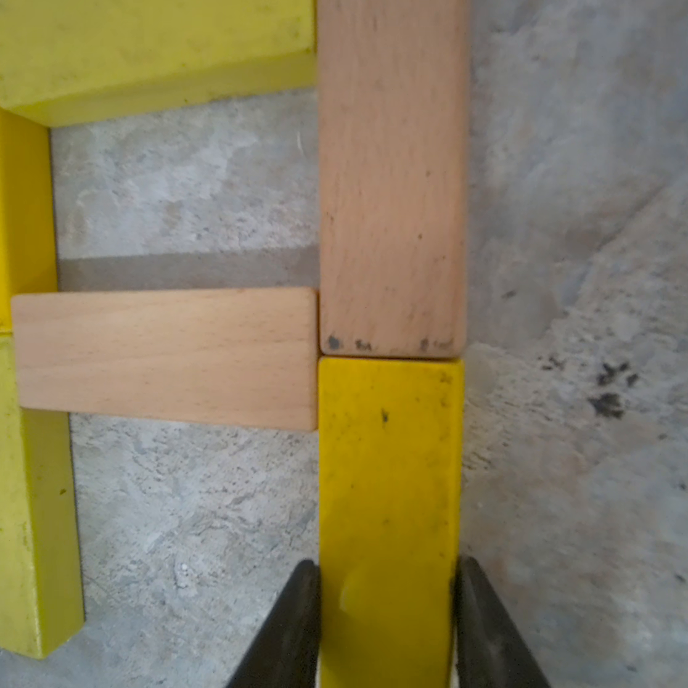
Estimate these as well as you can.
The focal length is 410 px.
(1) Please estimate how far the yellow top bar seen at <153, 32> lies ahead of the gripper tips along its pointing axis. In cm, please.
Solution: 5.0
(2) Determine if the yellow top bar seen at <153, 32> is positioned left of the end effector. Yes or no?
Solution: Yes
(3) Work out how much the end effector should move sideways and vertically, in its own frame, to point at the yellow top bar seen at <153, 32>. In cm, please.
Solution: 5.2 to the left and 10.4 up
